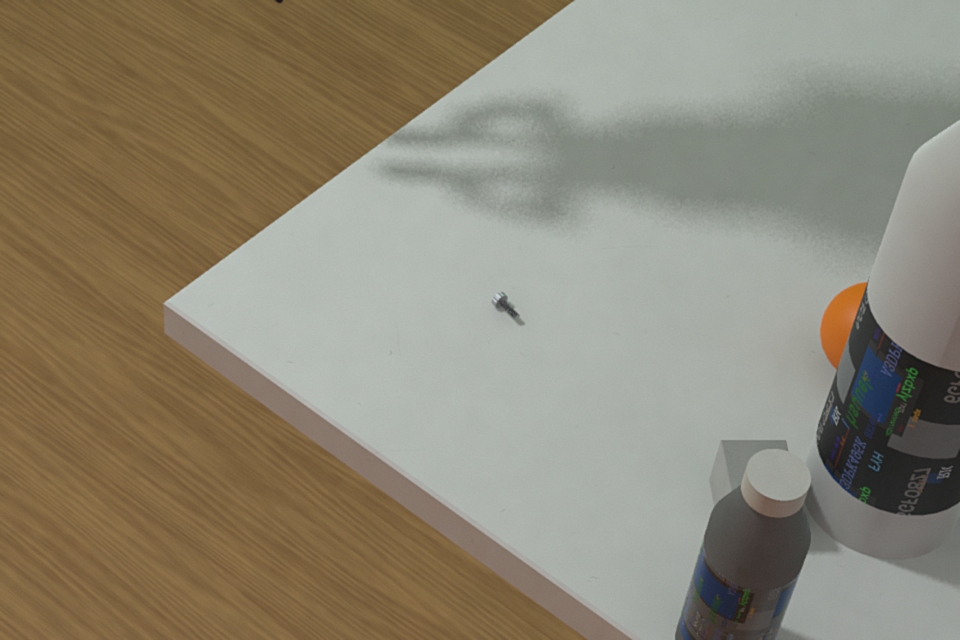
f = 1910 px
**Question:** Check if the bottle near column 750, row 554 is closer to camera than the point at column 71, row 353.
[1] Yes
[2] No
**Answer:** [1]

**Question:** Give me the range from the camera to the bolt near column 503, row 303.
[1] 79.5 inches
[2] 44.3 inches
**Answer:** [2]

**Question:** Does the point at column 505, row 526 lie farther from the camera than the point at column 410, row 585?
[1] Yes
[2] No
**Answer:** [2]

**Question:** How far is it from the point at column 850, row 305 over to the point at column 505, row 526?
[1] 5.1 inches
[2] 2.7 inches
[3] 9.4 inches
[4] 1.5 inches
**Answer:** [3]

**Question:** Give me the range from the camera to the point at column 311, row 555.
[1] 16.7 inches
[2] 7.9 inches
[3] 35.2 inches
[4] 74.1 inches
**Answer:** [4]

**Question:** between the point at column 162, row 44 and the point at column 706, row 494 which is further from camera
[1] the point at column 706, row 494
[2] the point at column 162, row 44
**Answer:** [2]

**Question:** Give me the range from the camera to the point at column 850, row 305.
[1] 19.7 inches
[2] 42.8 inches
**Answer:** [2]

